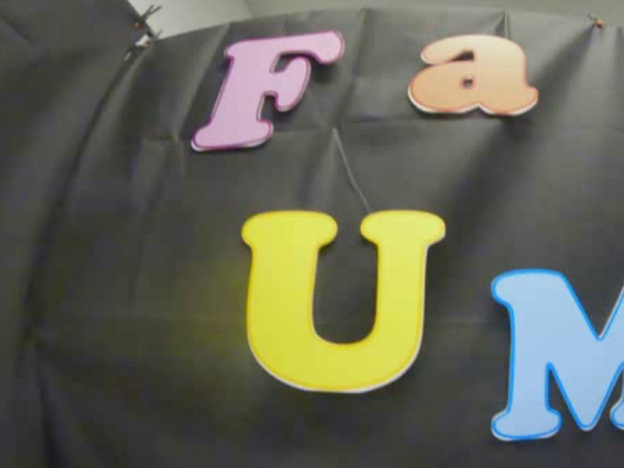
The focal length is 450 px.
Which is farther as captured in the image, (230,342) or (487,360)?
(230,342)

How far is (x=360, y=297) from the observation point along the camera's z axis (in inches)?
28.10

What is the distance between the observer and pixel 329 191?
0.781 m

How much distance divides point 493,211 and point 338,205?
0.870 ft

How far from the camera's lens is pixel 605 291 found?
59.5cm

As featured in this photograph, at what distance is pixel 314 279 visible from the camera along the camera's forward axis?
0.737 metres

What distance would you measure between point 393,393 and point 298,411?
162 millimetres

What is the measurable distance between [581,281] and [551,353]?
14.8 cm

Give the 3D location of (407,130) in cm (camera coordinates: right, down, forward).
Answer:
(15.9, -21.5, 78.1)

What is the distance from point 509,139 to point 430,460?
0.643 metres

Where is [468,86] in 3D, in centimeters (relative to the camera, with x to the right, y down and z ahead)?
(27.0, -33.3, 78.3)

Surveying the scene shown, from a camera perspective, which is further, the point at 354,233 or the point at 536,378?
the point at 354,233

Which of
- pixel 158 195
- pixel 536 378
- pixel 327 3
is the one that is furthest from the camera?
pixel 327 3

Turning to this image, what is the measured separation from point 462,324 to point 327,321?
0.223 metres

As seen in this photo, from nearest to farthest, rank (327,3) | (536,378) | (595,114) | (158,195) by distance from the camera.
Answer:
(536,378) < (595,114) < (158,195) < (327,3)

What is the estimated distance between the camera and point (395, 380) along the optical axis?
65.3cm

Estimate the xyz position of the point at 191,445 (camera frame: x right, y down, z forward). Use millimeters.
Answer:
(-247, 379, 680)

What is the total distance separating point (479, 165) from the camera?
0.722 meters

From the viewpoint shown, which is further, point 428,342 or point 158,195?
point 158,195

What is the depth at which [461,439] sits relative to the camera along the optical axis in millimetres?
594

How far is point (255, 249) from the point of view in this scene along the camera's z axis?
2.537 ft

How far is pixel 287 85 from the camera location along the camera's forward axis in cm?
88.4

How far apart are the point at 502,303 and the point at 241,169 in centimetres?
55.0
